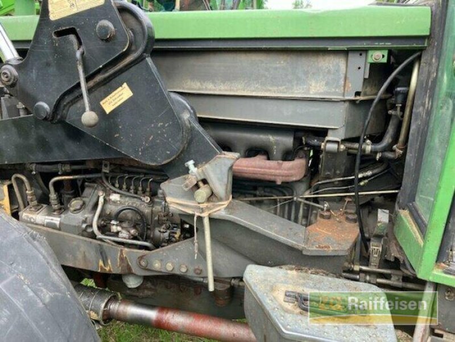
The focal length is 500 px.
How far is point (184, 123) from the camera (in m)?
1.791
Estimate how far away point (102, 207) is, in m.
2.171
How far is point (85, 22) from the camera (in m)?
1.721
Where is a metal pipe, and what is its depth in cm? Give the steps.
Location: (323, 195)
Endpoints: (235, 199), (399, 191)
Apparent size = sqrt((399 - 235)^2 + (199 - 191)^2) = 164 px
Real size: about 64.3 cm
Distance = focal length * real size / apparent size = 500 * 64.3 / 164 = 196.0 cm
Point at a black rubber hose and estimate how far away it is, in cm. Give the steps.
Location: (362, 141)
Endpoints: (365, 250), (412, 55)
Apparent size = sqrt((412 - 365)^2 + (250 - 55)^2) = 201 px
Real size: about 70.4 cm
Distance = focal length * real size / apparent size = 500 * 70.4 / 201 = 175.1 cm
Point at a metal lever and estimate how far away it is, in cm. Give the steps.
Location: (88, 113)
Endpoints: (77, 49), (90, 127)
Apparent size = sqrt((90 - 77)^2 + (127 - 49)^2) = 79 px
Real size: about 26.7 cm
Distance = focal length * real size / apparent size = 500 * 26.7 / 79 = 169.0 cm
